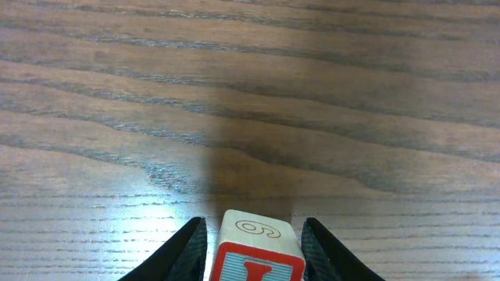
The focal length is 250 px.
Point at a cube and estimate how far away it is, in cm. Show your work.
Position in the image: (259, 256)
Edge pixels: (218, 245), (298, 245)
Apparent span = 298 - 218 = 80 px
Physical span ≈ 2.8 cm
Depth = focal length * physical span / apparent span = 250 * 2.8 / 80 = 8.8 cm
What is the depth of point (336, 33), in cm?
10.7
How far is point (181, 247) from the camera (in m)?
0.069
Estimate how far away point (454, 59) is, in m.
0.110
